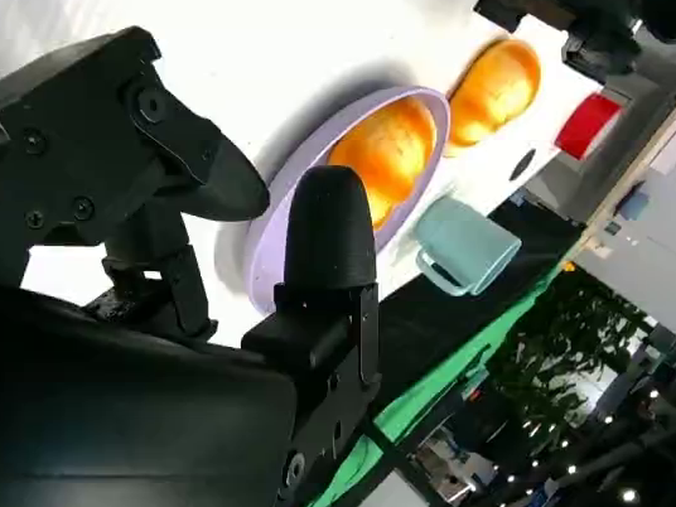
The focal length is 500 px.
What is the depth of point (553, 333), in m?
3.972
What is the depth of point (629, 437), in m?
4.435
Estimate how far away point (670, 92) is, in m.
1.604
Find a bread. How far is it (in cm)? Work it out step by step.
Location: (497, 90)
Edge pixels: (462, 76), (517, 117)
Size in pixels = √((517 - 462)² + (117 - 76)²) = 69 px
Physical size ≈ 5.7 cm
Depth = focal length · physical size / size in pixels = 500 · 5.7 / 69 = 41.3 cm
